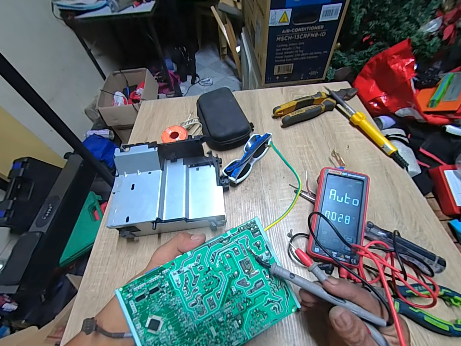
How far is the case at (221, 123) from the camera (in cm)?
49.3
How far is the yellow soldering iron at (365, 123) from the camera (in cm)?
46.3
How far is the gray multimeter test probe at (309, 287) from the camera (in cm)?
21.5
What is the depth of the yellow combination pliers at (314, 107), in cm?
51.2
